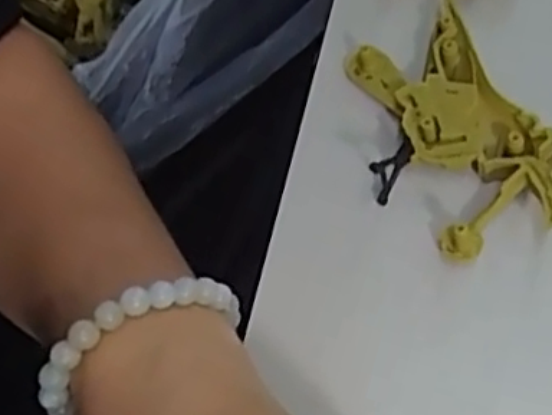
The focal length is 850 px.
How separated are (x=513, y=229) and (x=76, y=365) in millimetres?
140

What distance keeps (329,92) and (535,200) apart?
0.285 feet

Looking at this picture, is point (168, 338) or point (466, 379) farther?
point (466, 379)

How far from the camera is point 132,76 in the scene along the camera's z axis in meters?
0.493

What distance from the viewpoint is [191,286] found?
246mm

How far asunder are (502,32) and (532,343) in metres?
0.122

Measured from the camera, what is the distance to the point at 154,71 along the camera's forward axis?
1.619ft

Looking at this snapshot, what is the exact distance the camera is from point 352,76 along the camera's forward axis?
1.042ft

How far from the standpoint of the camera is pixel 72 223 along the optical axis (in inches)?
11.07

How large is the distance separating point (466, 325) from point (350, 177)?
0.209ft

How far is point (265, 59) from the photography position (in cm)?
51.4

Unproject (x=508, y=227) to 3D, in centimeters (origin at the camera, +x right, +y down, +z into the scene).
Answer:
(7.7, 0.7, 27.6)

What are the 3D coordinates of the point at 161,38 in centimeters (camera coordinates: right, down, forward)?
(-6.3, -9.6, 49.6)

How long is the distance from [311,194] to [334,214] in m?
0.010

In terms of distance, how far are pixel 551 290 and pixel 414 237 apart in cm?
4.9

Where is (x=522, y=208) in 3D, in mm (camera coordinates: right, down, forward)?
(83, 1, 278)

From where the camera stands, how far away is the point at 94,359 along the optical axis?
231 millimetres

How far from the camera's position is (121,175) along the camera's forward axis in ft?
1.026

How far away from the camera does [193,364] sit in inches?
9.03

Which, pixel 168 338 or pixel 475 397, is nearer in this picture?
pixel 168 338
